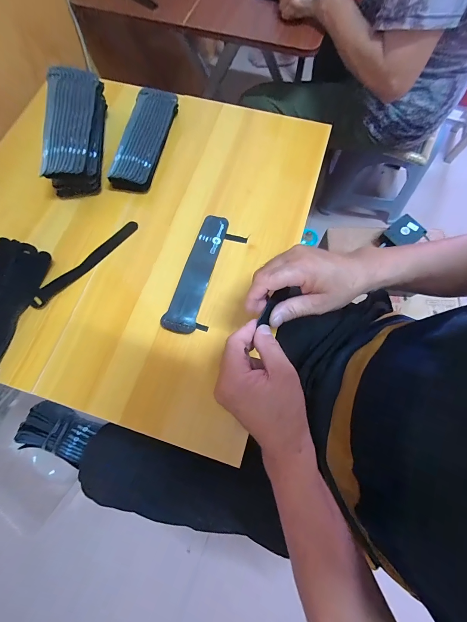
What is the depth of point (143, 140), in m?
0.46
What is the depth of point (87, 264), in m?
0.42
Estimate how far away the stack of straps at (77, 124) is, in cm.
45.7
